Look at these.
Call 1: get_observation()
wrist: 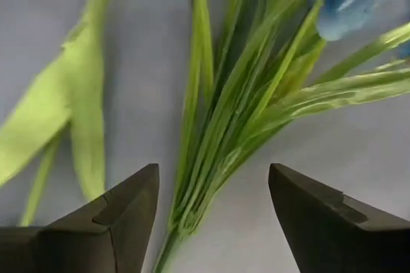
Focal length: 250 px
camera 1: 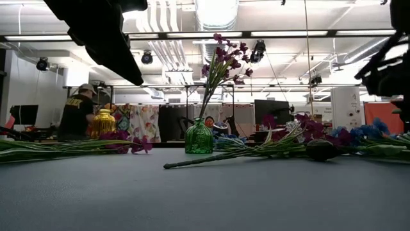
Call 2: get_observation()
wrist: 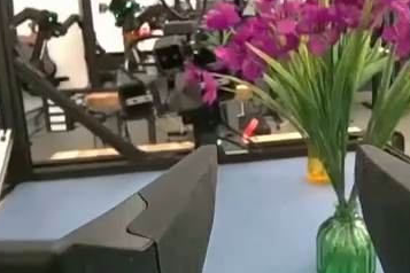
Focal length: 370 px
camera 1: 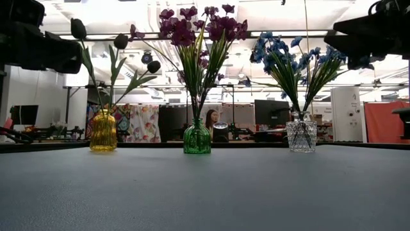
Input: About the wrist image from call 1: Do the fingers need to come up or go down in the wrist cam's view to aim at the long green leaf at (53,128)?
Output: Aiming the end effector at the long green leaf at (53,128) requires, in the camera image, a move up.
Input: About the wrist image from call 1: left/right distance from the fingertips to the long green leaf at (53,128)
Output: The left-right offset of the long green leaf at (53,128) with respect to the end effector is 7.6 cm left.
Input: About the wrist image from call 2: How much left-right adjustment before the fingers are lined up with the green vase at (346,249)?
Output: The lateral move that lines the hand up with the green vase at (346,249) is 7.6 cm right.
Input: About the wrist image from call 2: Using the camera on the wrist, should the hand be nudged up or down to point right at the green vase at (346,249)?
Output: For the jaws to point directly at the green vase at (346,249), the camera frame direction is down.
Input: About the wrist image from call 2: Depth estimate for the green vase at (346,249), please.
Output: The camera is separated from the green vase at (346,249) by 37.5 cm.
